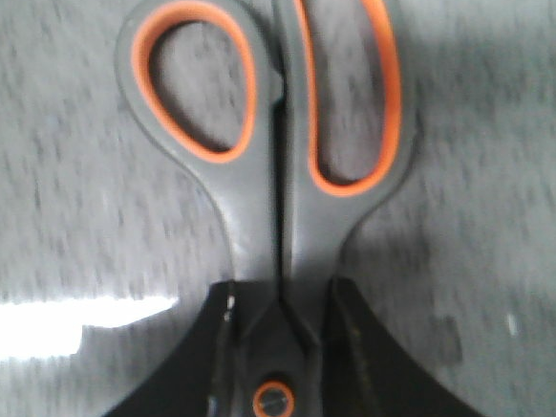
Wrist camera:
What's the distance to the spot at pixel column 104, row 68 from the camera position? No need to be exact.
0.13 m or so.

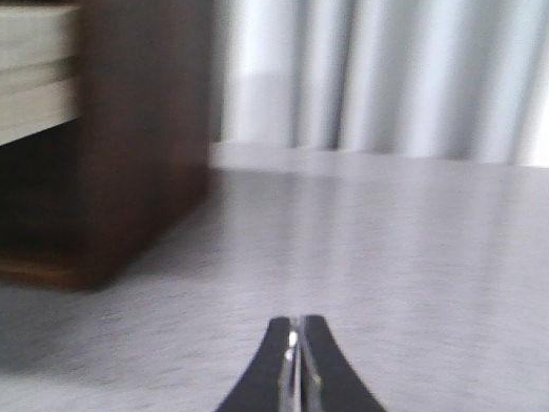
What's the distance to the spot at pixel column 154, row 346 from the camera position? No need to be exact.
0.30 m or so.

